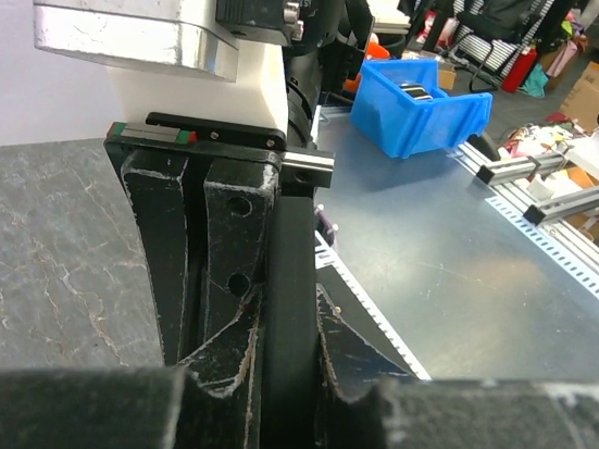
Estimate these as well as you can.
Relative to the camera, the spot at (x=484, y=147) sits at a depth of 93.5 cm.
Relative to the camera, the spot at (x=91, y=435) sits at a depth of 3.1 cm.
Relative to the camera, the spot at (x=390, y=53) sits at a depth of 149.8 cm.
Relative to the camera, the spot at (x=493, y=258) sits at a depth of 61.4 cm.
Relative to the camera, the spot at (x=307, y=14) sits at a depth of 17.2 cm.
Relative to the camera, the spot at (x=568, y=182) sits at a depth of 85.2 cm.
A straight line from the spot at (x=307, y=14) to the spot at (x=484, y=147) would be 86.5 cm long.
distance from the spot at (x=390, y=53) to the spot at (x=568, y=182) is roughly 85.1 cm
